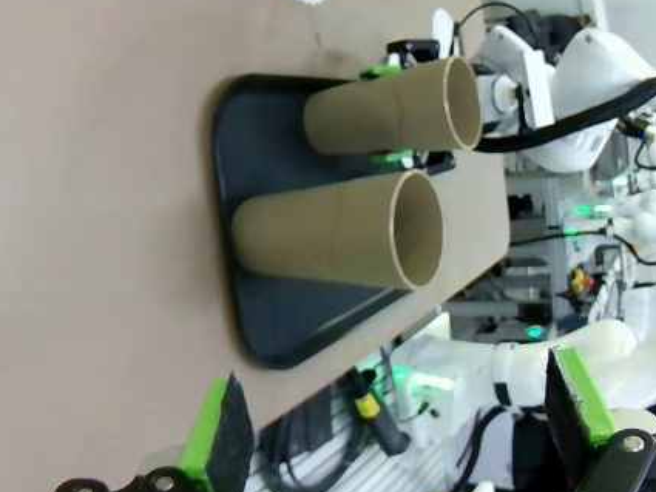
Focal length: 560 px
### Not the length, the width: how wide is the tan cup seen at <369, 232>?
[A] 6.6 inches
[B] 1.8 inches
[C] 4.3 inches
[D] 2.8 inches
[D] 2.8 inches

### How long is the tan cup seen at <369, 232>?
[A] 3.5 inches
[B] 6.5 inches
[B] 6.5 inches

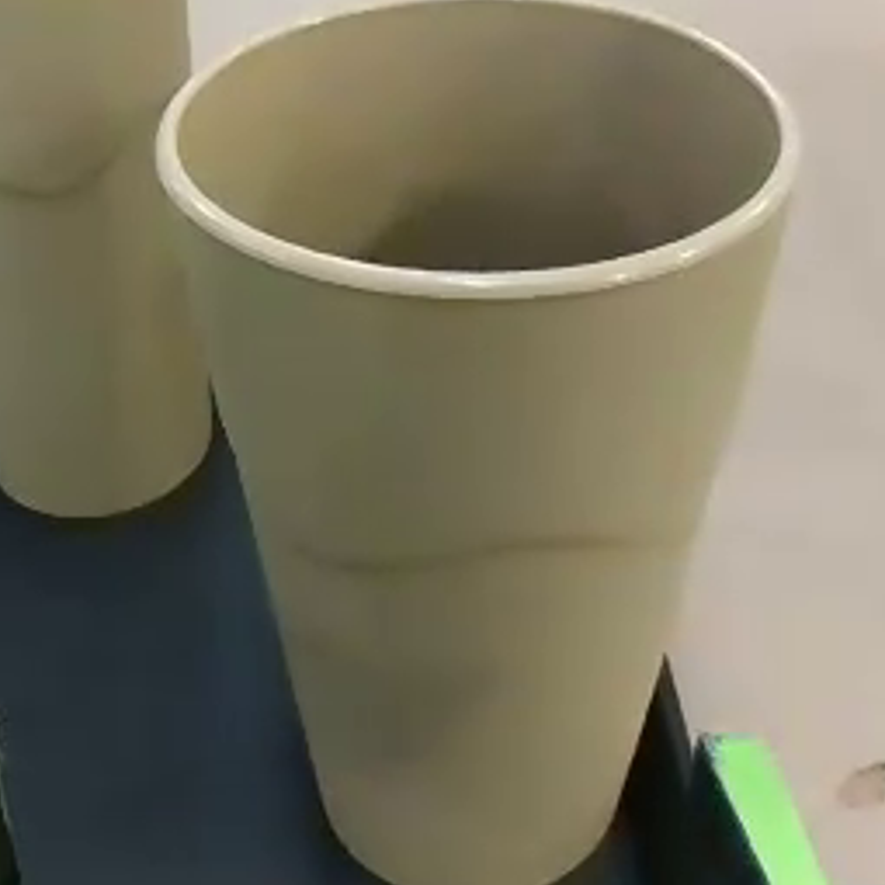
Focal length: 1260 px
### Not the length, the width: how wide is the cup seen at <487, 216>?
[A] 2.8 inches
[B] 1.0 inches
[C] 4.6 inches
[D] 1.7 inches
[A] 2.8 inches

